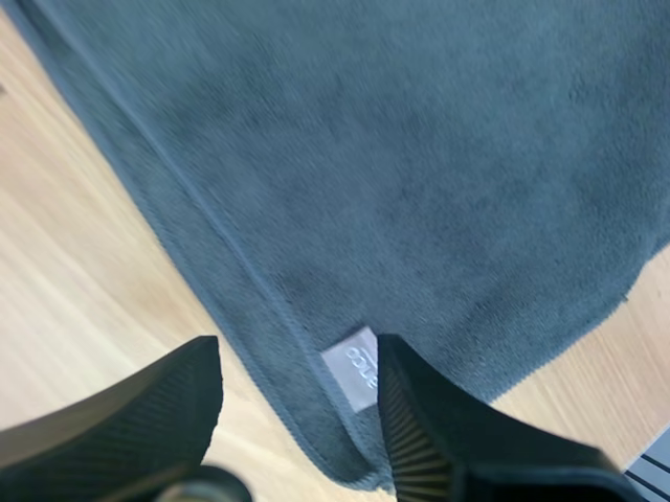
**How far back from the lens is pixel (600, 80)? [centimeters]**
21.1 centimeters

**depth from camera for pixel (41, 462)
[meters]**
0.054 meters

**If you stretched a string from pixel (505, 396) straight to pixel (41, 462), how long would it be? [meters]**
0.206 meters

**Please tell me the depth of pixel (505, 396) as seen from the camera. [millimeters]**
211 millimeters

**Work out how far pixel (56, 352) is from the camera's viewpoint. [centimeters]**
14.9 centimeters

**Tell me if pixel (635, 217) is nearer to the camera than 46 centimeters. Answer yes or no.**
yes

